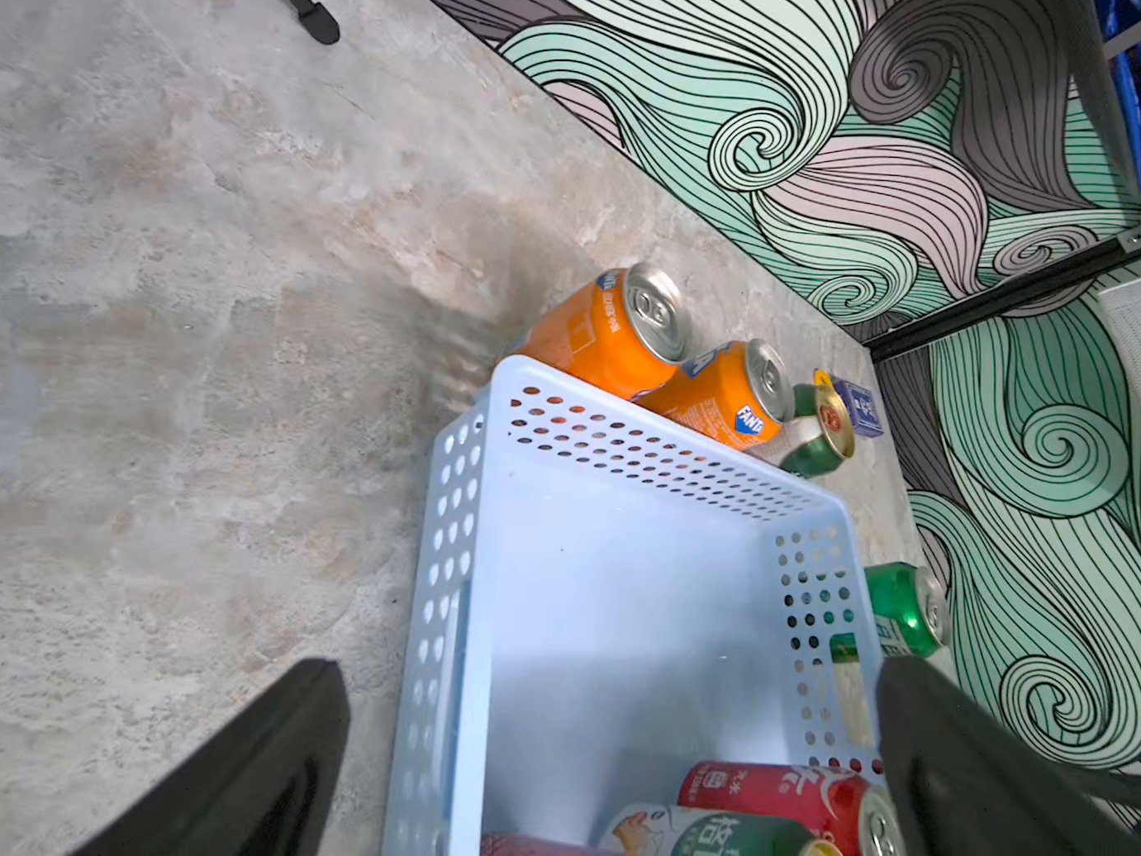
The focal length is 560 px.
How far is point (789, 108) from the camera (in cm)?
57.2
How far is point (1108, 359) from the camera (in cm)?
73.9
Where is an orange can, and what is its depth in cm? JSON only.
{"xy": [611, 334], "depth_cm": 27.6}
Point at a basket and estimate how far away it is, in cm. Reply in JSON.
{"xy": [639, 575], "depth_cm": 36.8}
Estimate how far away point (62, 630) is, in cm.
18.2
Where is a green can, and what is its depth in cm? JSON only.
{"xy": [903, 589], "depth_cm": 41.0}
